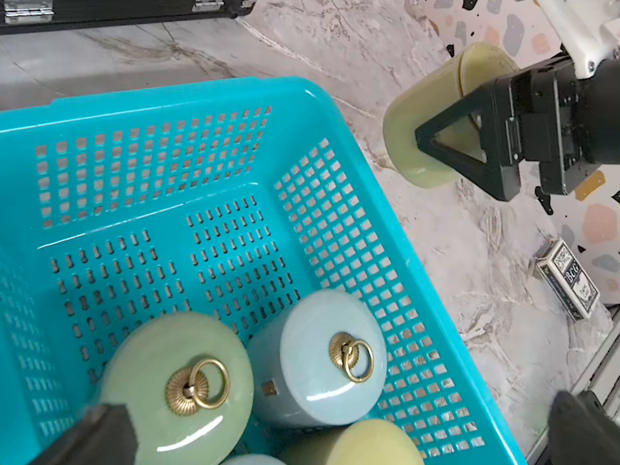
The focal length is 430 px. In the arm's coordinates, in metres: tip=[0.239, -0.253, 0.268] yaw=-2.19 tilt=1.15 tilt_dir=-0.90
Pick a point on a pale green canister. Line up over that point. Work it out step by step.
Pale green canister: at (175, 396)
Going straight down, the gripper lands at: (167, 462)
Error right in the image ≈ -0.004 m
Error up in the image ≈ 0.026 m
Image right, in the arm's axes = (cos(yaw), sin(yaw)) = (cos(-2.19), sin(-2.19)) = (-0.580, -0.814)
Image up, in the arm's axes = (-sin(yaw), cos(yaw)) = (0.814, -0.580)
Move = error right × image right + error up × image up = -0.004 × (-0.580, -0.814) + 0.026 × (0.814, -0.580) = (0.023, -0.012) m
Target = tip + move = (0.239, -0.253) + (0.023, -0.012) = (0.262, -0.265) m
Length of the move = √(0.023² + (-0.012)²) = 0.026 m
Lined up before the move (within 0.02 m)? 0.026 ≥ 0.02, so no
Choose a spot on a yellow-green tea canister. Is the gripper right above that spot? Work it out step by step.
Yellow-green tea canister: at (420, 101)
Going straight down, the gripper lands at: (167, 462)
Error right in the image ≈ 0.118 m
Error up in the image ≈ 0.213 m
Image right, in the arm's axes = (cos(yaw), sin(yaw)) = (cos(-2.19), sin(-2.19)) = (-0.580, -0.814)
Image up, in the arm's axes = (-sin(yaw), cos(yaw)) = (0.814, -0.580)
Move = error right × image right + error up × image up = 0.118 × (-0.580, -0.814) + 0.213 × (0.814, -0.580) = (0.105, -0.220) m
Target = tip + move = (0.239, -0.253) + (0.105, -0.220) = (0.344, -0.473) m
Length of the move = √(0.105² + (-0.220)²) = 0.244 m
Lined up (within 0.02 m)? 0.244 ≥ 0.02, so no
